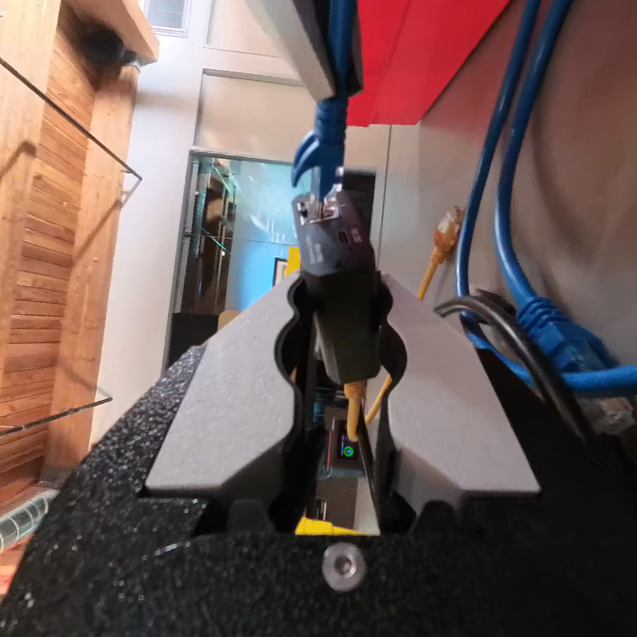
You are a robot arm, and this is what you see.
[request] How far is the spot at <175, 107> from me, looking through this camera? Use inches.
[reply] Approx. 165.0in.
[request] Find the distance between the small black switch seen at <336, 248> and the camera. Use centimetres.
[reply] Approx. 10.6cm.
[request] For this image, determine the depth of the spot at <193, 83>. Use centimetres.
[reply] Approx. 419.8cm.
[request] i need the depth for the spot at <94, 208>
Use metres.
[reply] Approx. 4.068m.
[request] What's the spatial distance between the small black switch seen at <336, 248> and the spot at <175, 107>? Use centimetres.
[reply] Approx. 498.3cm.
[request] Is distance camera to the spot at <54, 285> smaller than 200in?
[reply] Yes.
